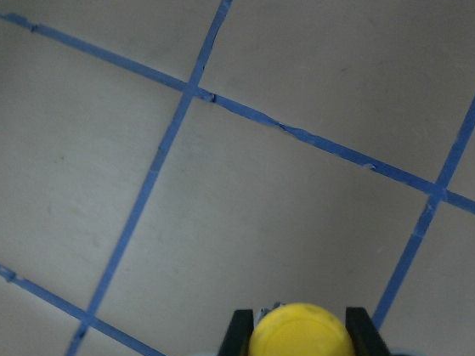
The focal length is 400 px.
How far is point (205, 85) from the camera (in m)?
0.367
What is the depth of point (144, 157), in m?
0.375
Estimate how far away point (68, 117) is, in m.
0.389
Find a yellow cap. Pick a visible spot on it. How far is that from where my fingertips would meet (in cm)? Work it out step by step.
Where the fingertips would meet: pixel (297, 332), depth ≈ 16.0 cm
Yellow cap: pixel (302, 353), depth ≈ 13.5 cm
Ahead = object depth − fingertip depth = 13.5 − 16.0 = -2.5 cm
Right of the fingertips ≈ 0.0 cm
Down from the fingertips ≈ -0.2 cm
Straight-line distance = √(ahead² + right² + down²) = √((-2.5)² + 0.0² + (-0.2)²) = 2.5 cm
